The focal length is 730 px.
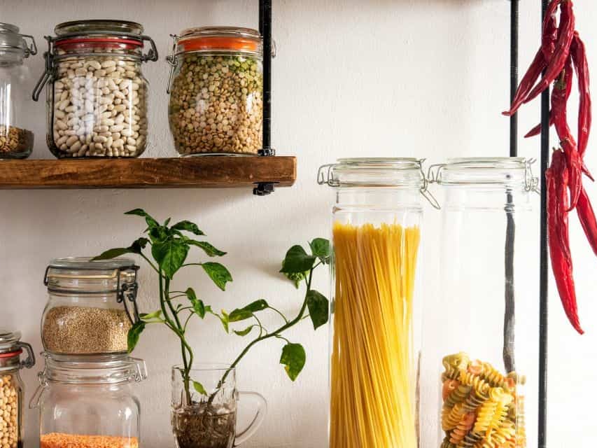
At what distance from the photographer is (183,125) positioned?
895 mm

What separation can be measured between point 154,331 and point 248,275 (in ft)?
0.53

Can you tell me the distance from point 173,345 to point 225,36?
46 cm

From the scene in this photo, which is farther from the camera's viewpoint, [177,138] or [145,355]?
[145,355]

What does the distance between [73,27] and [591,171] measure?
745 millimetres

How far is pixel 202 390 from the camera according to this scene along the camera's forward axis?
0.93m

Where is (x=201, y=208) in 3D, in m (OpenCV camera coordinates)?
(-0.14, -0.02, 1.07)

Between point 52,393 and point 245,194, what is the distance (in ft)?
1.24

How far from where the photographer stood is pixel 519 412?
0.87 m

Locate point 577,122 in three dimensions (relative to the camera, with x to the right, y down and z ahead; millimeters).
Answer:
(368, -134, 969)

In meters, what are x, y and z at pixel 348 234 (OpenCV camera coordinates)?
(0.06, 0.01, 0.88)

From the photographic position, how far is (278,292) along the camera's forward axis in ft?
3.52

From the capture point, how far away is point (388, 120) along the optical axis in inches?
42.2

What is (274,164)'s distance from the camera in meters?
0.87

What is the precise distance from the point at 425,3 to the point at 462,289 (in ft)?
1.45

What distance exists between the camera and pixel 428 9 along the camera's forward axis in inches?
42.2

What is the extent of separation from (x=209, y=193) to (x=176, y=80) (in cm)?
21

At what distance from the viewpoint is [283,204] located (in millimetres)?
1073

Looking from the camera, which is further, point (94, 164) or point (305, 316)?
point (305, 316)

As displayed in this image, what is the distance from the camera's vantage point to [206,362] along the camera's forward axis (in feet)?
3.52
